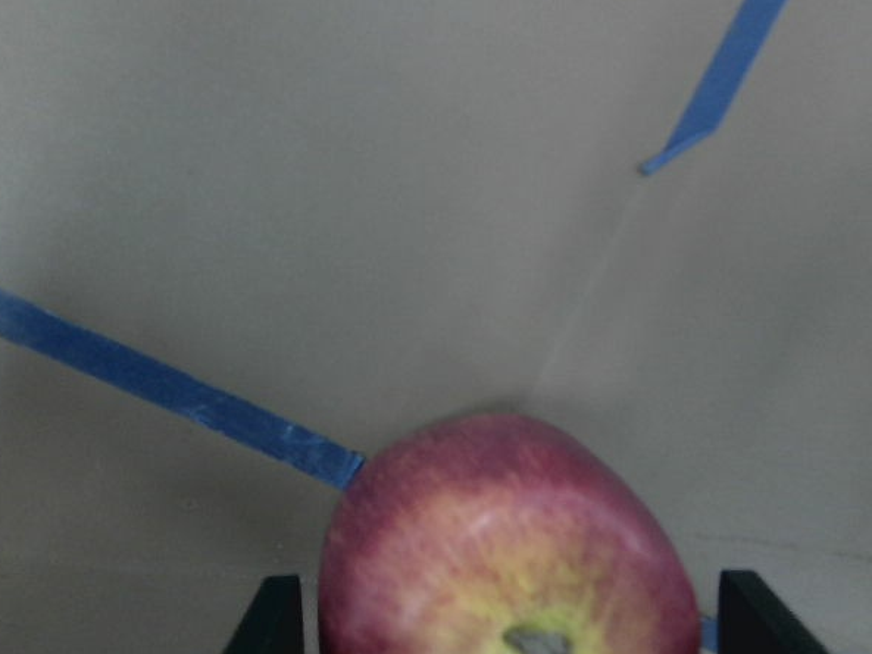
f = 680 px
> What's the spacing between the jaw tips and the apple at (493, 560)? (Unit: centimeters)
4.8 cm.
